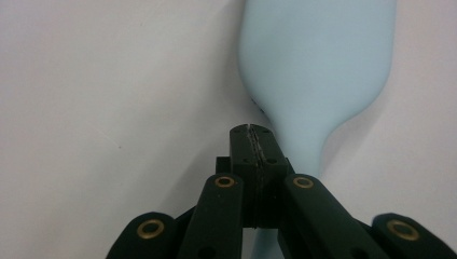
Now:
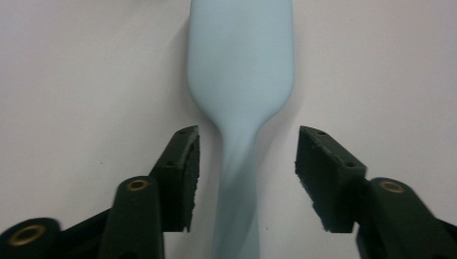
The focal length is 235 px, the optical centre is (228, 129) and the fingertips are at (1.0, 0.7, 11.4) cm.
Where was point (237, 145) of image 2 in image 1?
[300, 153]
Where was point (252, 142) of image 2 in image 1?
[321, 152]
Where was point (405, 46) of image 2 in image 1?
out of view
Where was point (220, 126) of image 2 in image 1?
[278, 127]
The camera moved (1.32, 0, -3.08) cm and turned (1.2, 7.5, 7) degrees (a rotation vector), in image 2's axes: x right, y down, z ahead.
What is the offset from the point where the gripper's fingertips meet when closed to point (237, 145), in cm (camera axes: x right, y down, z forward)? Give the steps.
Match in image 1: (300, 153)
Lens distortion: small
Corrected for the turn = (300, 153) rotated by (-1.2, -7.5, -7) degrees = (270, 150)
Shift in x = 270 - 237 = 33 px
Pixels from centre = 270 - 228 = 42 px
Depth = (focal length * move right - pixels from centre * move ahead) / shift = (235 * 1.32 - 42 * (-3.08)) / 33 = (310.2 - (-129.36)) / 33 = 439.56 / 33 = 13.3 cm
Right of the camera = (x - centre x) * depth / focal length = (237 - 228) * 13.3 / 235 = 0.5 cm
Down from the camera = (y - centre y) * depth / focal length = (145 - 129) * 13.3 / 235 = 0.9 cm
From the fingertips = (right, down, depth) - fingertips = (0.5, 0.9, 13.3) - (1.0, 0.7, 11.4) = (-0.5, 0.2, 1.9) cm
Between the fingers? no
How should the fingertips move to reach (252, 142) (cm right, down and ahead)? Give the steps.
Match in image 1: (321, 152)
Lens distortion: small
Corrected for the turn = (321, 152) rotated by (-1.2, -7.5, -7) degrees = (289, 147)
Shift in x = 289 - 252 = 37 px
Pixels from centre = 289 - 228 = 61 px
Depth = (focal length * move right - pixels from centre * move ahead) / shift = (235 * 1.32 - 61 * (-3.08)) / 37 = (310.2 - (-187.88)) / 37 = 498.08 / 37 = 13.5 cm
Right of the camera = (x - centre x) * depth / focal length = (252 - 228) * 13.5 / 235 = 1.4 cm
Down from the camera = (y - centre y) * depth / focal length = (142 - 129) * 13.5 / 235 = 0.7 cm
From the fingertips = (right, down, depth) - fingertips = (1.4, 0.7, 13.5) - (1.0, 0.7, 11.4) = (0.4, 0.0, 2.1) cm
Between the fingers? no
